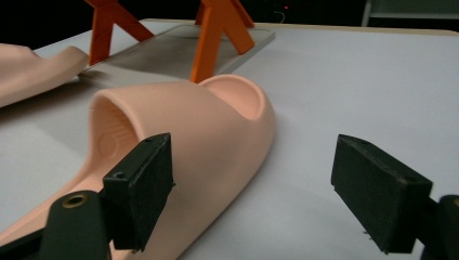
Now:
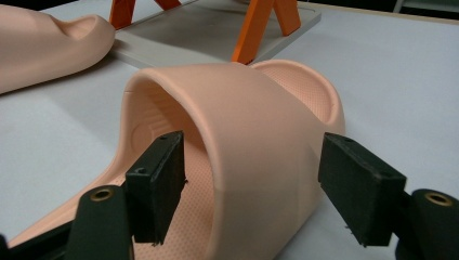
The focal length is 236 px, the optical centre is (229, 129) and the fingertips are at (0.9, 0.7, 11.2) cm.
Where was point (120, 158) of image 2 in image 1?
[88, 165]
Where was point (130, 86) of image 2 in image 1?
[92, 104]
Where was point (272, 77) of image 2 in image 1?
[215, 90]
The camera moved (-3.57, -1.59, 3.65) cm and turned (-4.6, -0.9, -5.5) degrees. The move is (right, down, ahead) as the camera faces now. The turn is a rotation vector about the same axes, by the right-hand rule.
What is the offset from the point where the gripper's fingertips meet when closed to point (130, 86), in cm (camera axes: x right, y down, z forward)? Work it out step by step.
In image 1: (92, 104)
Lens distortion: small
With the camera's turn undone = (92, 104) rotated by (4.6, 0.9, 5.5) degrees = (99, 72)
Disparity in x = 99 − 130 = -31 px
Pixels from centre = 99 − 229 = -130 px
Depth = (focal length × move right − pixels from centre × move ahead) ÷ disparity = (236 × (-3.57) − (-130) × 3.65) ÷ (-31) = (-842.52 − (-474.5)) ÷ (-31) = -368.02 ÷ (-31) = 11.9 cm
Right of the camera = (x − centre x) × depth ÷ focal length = (130 − 229) × 11.9 ÷ 236 = -5.0 cm
Down from the camera = (y − centre y) × depth ÷ focal length = (86 − 129) × 11.9 ÷ 236 = -2.2 cm
Offset = (right, down, depth) − fingertips = (-5.0, -2.2, 11.9) − (0.9, 0.7, 11.2) = (-5.9, -2.9, 0.7) cm
Between the fingers? no
